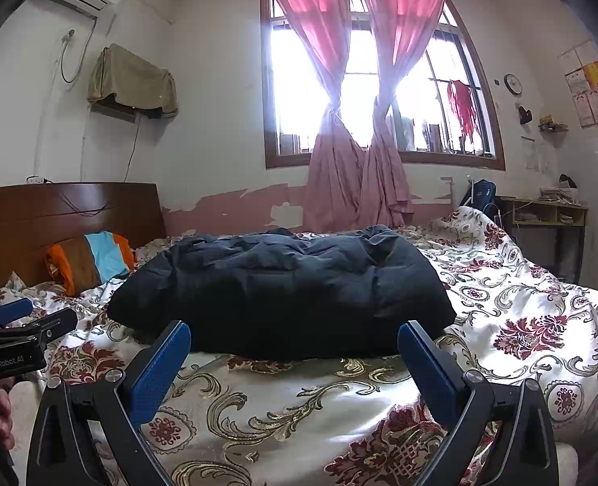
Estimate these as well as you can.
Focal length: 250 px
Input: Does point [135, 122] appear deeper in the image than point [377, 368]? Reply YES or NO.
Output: YES
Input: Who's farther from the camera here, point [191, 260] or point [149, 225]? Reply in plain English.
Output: Looking at point [191, 260] and point [149, 225], the one further back is point [149, 225].
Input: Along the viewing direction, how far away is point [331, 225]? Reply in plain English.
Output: The camera sees point [331, 225] at a depth of 5.0 feet.
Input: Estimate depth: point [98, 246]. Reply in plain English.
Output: Point [98, 246] is at a depth of 3.0 feet.
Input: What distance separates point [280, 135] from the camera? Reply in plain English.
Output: Point [280, 135] lies at roughly 5.2 feet from the camera.
